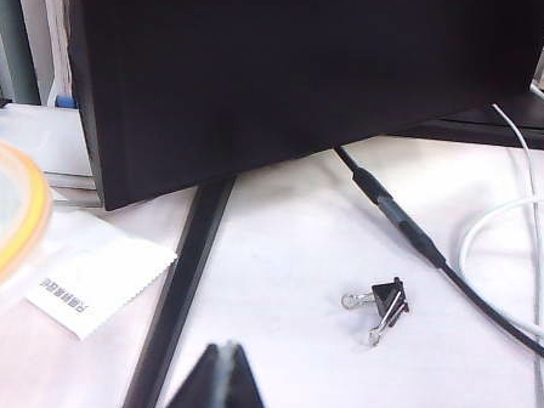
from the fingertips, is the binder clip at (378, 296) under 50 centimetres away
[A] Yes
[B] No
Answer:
[A] Yes
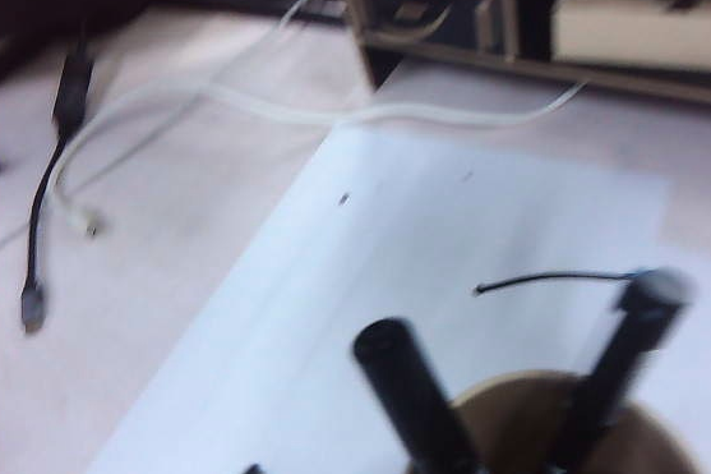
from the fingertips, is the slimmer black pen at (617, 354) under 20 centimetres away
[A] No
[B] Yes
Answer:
[B] Yes
